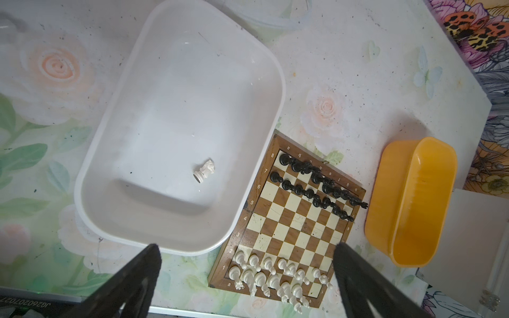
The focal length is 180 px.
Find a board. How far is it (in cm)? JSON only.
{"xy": [292, 217], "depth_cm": 30.9}
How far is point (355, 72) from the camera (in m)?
0.35
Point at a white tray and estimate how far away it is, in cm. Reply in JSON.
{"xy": [165, 110], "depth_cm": 23.7}
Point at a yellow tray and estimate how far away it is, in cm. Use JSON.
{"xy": [413, 206], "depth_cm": 43.5}
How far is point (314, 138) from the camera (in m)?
0.33
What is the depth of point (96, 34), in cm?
20.7
